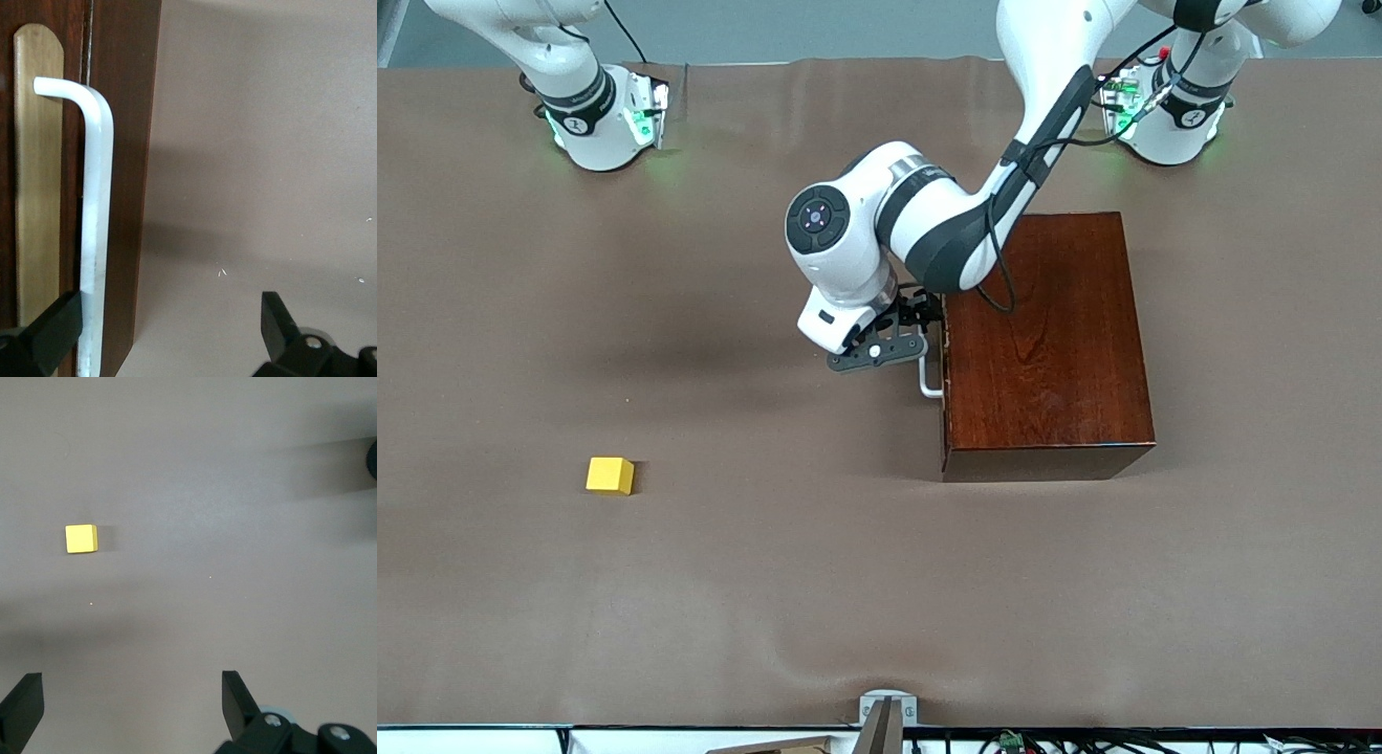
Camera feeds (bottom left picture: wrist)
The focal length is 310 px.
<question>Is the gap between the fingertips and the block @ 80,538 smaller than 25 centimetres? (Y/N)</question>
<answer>N</answer>
